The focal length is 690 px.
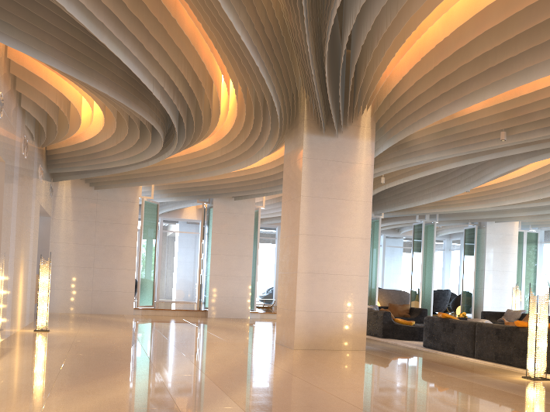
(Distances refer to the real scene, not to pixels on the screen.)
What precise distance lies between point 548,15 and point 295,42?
9.96 ft

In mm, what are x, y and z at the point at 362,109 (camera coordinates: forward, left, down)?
(11541, -1459, -1594)

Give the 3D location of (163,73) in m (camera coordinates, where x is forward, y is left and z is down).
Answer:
(9.50, 1.46, -1.73)

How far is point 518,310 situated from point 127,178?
1096 cm

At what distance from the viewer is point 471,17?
7278 millimetres

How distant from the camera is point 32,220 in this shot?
1447 centimetres

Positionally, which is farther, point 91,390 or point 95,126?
point 95,126

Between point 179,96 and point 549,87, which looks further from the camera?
point 179,96

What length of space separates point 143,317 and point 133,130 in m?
6.39

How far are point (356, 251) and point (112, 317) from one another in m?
8.97

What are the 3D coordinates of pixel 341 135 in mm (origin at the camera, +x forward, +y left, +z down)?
(11529, -1112, -1170)

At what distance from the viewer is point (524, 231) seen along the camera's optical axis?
23592 mm

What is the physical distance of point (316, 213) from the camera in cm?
1129

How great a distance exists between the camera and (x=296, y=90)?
1203 centimetres

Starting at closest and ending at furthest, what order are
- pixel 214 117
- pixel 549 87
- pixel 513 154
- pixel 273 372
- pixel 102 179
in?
1. pixel 273 372
2. pixel 549 87
3. pixel 513 154
4. pixel 214 117
5. pixel 102 179

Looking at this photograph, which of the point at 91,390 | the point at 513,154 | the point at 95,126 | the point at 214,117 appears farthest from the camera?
the point at 95,126

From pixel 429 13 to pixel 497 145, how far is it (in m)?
4.53

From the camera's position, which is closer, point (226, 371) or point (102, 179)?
point (226, 371)

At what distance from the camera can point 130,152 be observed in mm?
14929

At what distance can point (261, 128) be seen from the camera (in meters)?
13.2

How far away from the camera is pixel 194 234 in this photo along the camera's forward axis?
28.1 meters

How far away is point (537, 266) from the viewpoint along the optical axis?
2359cm

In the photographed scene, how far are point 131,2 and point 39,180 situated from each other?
8.93 m
